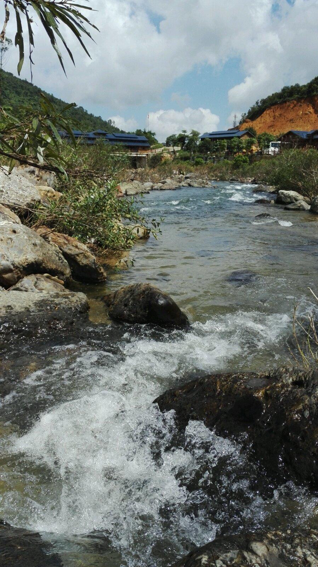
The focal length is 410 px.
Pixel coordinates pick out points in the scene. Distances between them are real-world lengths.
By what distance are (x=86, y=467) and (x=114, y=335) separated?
2637mm

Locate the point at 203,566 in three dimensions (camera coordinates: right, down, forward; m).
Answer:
(0.19, 1.23, 1.80)

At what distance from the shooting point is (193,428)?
3186mm

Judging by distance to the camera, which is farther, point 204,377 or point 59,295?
point 59,295

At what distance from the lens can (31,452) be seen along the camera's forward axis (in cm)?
323

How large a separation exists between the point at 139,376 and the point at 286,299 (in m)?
3.59

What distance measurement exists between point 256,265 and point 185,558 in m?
8.15

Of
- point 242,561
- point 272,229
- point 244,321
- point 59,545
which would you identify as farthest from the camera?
point 272,229

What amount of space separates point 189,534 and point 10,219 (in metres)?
5.60

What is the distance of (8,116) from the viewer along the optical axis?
227 cm

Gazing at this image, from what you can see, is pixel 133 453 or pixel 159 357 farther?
pixel 159 357

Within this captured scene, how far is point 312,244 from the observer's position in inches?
477

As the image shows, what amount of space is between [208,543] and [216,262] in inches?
328

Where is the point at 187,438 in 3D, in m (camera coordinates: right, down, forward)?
(0.21, 1.18, 3.15)

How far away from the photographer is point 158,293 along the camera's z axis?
5973 mm

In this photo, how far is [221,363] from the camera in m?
4.93

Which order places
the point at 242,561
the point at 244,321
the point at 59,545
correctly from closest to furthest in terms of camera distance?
the point at 242,561 < the point at 59,545 < the point at 244,321

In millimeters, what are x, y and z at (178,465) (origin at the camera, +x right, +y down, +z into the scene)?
(141, 1305, 2965)

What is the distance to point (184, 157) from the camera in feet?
228

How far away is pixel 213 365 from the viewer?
489 centimetres

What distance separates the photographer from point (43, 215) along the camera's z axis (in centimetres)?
793

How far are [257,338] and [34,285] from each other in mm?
3310

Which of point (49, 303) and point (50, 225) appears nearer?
point (49, 303)
